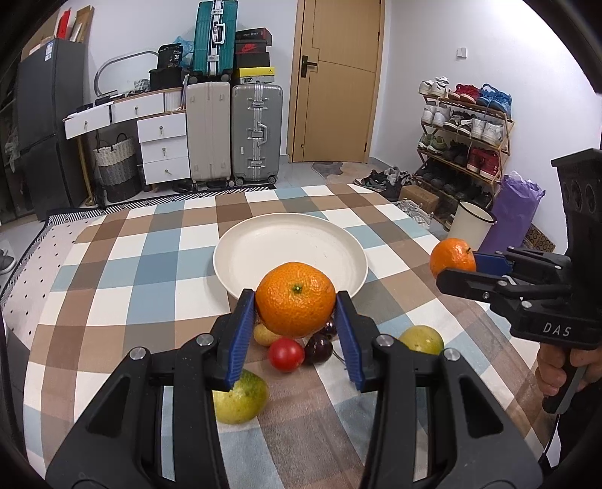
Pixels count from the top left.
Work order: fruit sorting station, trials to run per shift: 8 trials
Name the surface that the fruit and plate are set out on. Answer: A table with a checkered tablecloth
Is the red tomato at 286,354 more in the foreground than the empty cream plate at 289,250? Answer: Yes.
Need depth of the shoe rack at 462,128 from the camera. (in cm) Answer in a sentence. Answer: Measured from the camera, the shoe rack at 462,128 is 101.0cm away.
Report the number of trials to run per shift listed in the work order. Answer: 8 trials
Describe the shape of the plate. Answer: The plate is round.
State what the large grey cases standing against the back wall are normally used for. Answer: They are used for carrying clothes and belongings when travelling.
